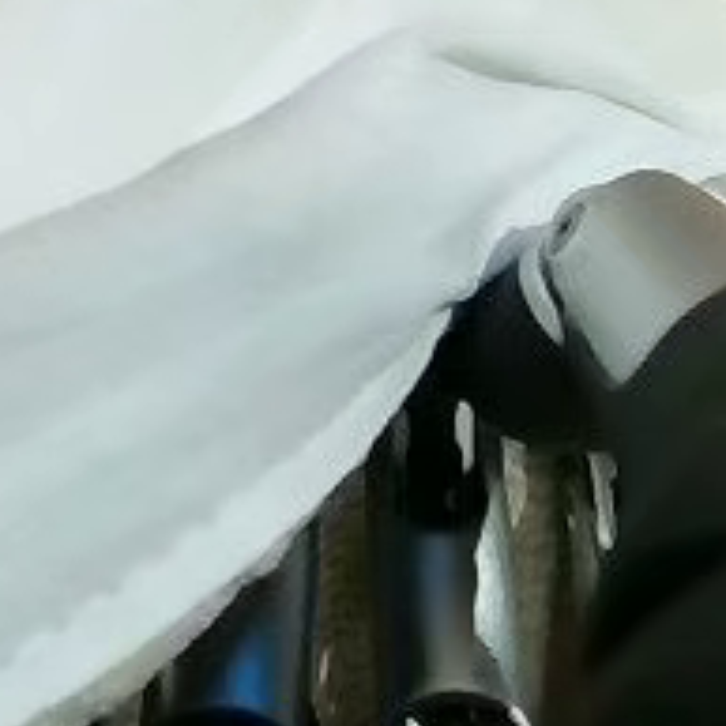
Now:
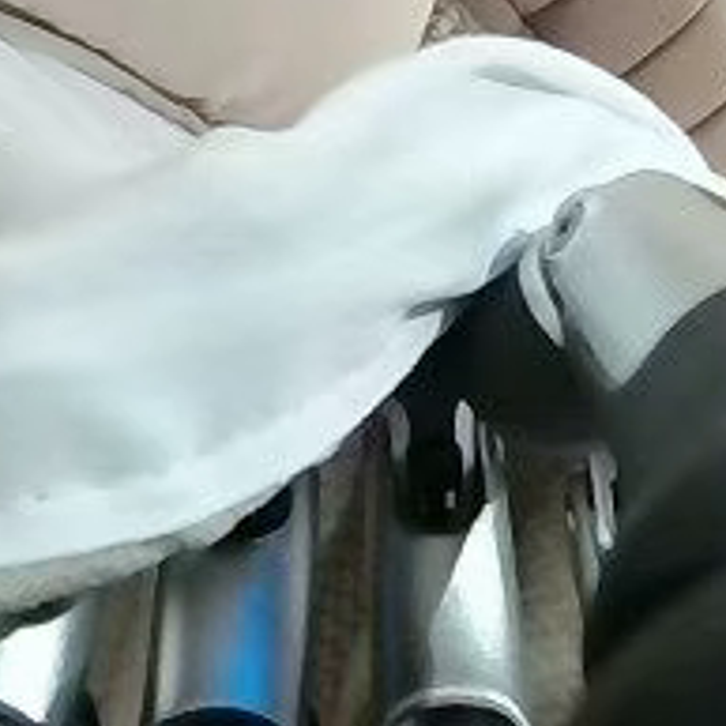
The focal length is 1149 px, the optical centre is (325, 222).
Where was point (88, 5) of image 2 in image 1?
out of view
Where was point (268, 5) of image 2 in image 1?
out of view
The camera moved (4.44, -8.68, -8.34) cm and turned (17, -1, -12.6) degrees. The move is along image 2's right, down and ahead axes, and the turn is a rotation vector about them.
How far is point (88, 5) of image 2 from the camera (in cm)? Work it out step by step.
Match in image 1: out of view, so can't triangulate
Depth by eye ≈ 80.7 cm
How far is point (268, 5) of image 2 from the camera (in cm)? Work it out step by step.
Match in image 1: out of view, so can't triangulate
Depth by eye ≈ 93.0 cm
